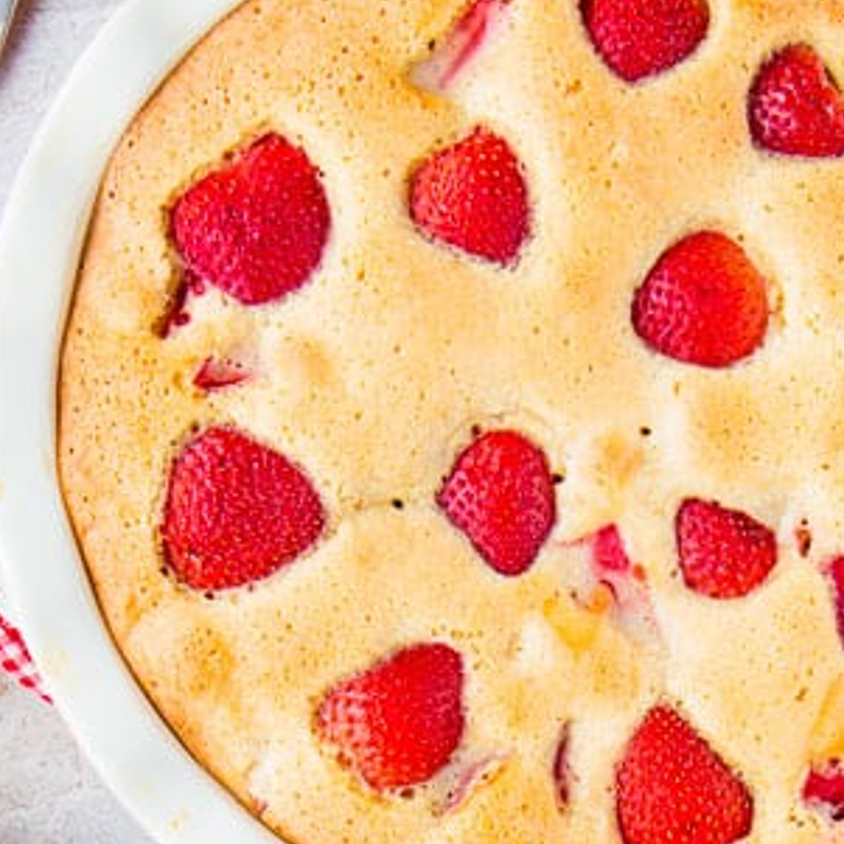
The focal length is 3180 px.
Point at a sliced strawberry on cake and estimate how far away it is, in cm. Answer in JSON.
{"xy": [253, 222], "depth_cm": 65.7}
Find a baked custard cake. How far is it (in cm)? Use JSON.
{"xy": [581, 410], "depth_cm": 65.7}
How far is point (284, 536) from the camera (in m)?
0.663
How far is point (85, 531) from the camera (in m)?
0.671
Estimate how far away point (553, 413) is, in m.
0.658
